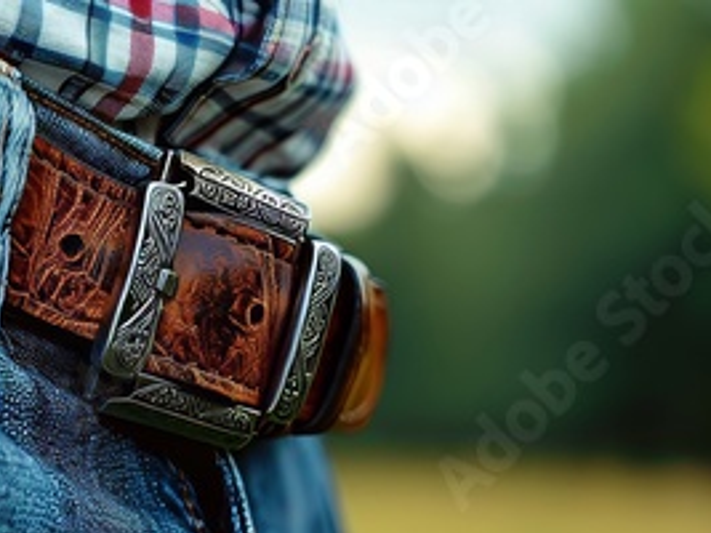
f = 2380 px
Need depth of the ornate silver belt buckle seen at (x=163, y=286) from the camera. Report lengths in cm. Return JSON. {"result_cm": 43.6}
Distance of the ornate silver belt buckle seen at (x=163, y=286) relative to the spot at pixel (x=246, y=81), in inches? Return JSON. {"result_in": 2.5}
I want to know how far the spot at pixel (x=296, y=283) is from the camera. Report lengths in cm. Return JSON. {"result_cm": 46.7}
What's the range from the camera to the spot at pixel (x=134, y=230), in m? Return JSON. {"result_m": 0.437}
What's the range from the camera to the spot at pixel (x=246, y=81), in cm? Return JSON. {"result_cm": 47.8}
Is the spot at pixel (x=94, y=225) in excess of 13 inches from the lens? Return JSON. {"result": true}
